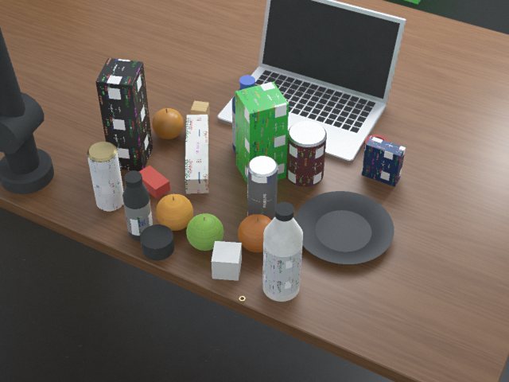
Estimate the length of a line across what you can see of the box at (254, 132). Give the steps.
True span ≈ 10.1 cm
Edge pixels: (235, 132), (287, 132)
Span in the image = 287 − 235 = 52 px
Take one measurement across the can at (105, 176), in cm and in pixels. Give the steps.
True span ≈ 5.2 cm
Edge pixels: (91, 179), (120, 173)
Span in the image = √((120 − 91)² + (179 − 173)²) = 30 px
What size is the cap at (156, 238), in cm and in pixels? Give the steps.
True span ≈ 6.4 cm
Edge pixels: (155, 224), (159, 259)
Span in the image = √((159 − 155)² + (259 − 224)²) = 35 px
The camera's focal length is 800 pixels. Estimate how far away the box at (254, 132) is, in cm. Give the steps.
Distance = focal length × true span / span in the image = 800 × 10.1 / 52 = 155.4 cm
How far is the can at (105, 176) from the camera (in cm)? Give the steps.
Distance = focal length × true span / span in the image = 800 × 5.2 / 30 = 138.7 cm
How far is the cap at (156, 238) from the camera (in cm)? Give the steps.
Distance = focal length × true span / span in the image = 800 × 6.4 / 35 = 146.3 cm
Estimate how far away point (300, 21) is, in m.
1.714
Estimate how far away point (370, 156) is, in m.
1.525
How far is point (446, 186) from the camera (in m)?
1.547
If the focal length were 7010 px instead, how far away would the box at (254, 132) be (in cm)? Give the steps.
Distance = focal length × true span / span in the image = 7010 × 10.1 / 52 = 1361.6 cm
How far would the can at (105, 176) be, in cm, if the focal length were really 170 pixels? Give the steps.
Distance = focal length × true span / span in the image = 170 × 5.2 / 30 = 29.5 cm
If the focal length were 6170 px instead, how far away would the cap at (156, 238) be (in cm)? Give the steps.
Distance = focal length × true span / span in the image = 6170 × 6.4 / 35 = 1128.2 cm
